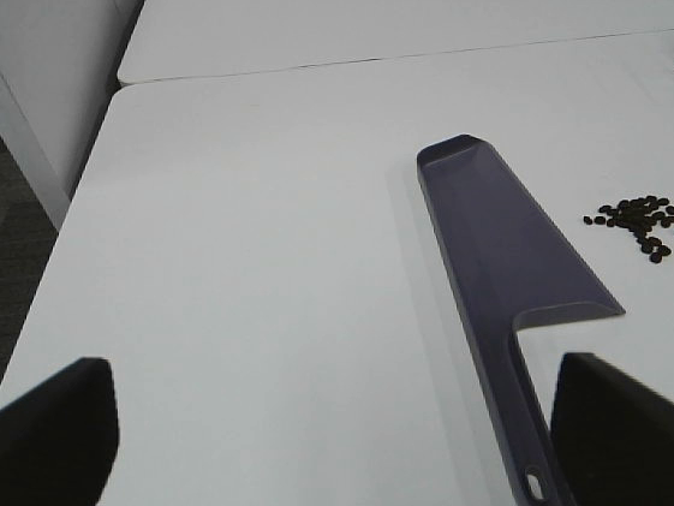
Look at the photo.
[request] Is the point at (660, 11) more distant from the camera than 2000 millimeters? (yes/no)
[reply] no
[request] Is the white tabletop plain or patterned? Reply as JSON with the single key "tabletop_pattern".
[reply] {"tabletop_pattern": "plain"}
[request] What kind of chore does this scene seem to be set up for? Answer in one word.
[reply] Cleaning
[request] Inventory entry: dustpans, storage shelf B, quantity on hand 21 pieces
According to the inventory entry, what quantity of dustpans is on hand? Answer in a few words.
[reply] 21 pieces
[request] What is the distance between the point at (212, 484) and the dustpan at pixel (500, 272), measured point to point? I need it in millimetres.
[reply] approx. 264 millimeters
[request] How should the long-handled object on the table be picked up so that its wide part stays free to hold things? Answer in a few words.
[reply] Grip it by the handle
